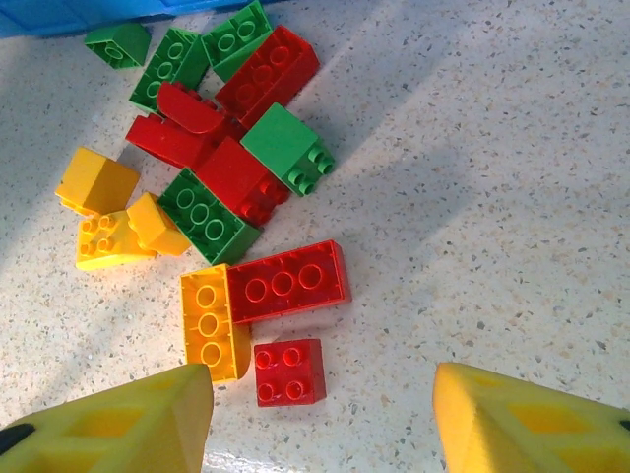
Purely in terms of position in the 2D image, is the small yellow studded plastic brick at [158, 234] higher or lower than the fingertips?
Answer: higher
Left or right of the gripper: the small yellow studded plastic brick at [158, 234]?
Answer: left
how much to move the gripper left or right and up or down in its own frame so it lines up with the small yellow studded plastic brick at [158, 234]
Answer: left: 9.6 cm; down: 2.6 cm
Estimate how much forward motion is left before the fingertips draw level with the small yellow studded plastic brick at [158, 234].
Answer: around 13.8 cm
